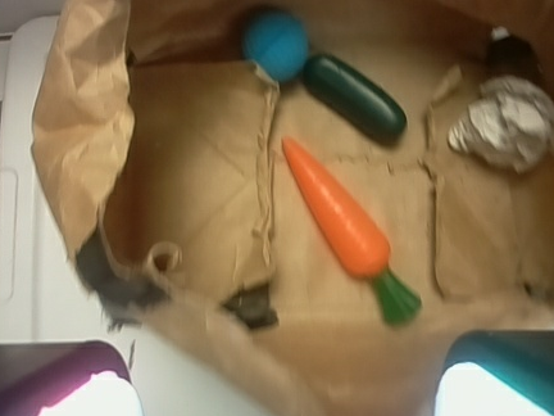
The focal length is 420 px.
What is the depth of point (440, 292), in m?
0.256
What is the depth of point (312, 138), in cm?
26.8
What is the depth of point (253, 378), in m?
0.132
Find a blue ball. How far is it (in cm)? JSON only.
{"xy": [275, 43], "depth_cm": 24.3}
